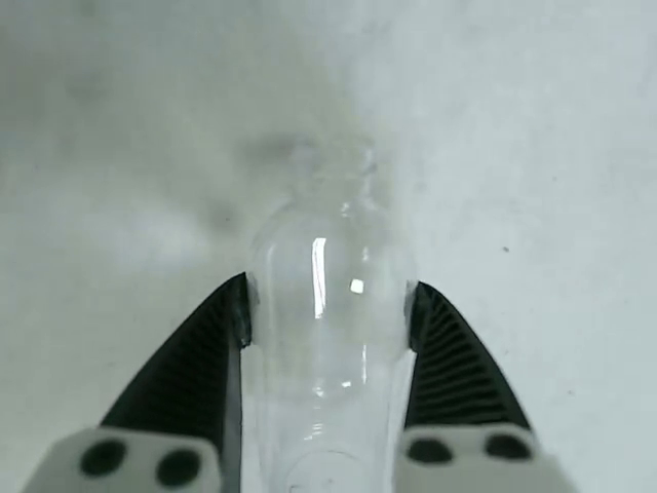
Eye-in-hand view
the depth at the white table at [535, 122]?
5.0 inches
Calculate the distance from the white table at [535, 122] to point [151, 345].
5.4 inches
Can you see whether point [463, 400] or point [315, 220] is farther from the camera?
point [315, 220]
